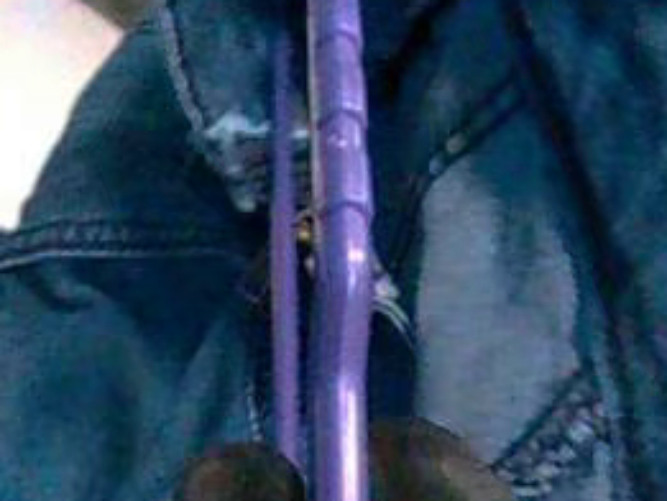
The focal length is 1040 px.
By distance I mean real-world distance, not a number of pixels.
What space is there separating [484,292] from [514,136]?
2.3 centimetres

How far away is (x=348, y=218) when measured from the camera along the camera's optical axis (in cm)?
9.3

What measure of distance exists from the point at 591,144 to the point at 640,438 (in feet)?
0.13

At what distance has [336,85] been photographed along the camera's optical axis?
0.10 meters

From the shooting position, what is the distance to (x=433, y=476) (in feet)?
0.26

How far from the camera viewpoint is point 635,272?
126mm

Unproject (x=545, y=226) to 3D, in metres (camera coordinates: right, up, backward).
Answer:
(0.027, 0.003, -0.139)

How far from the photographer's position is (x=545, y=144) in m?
0.14

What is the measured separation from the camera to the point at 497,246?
0.14 metres

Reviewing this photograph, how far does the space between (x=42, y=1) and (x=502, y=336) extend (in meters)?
0.78

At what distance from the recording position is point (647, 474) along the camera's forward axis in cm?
11.4

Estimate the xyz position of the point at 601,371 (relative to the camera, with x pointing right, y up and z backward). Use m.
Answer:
(0.031, -0.014, -0.124)

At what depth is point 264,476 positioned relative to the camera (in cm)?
7.6

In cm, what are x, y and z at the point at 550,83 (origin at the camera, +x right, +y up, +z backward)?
(2.8, 2.2, -14.4)

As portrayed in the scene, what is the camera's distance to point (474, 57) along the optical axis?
0.15m
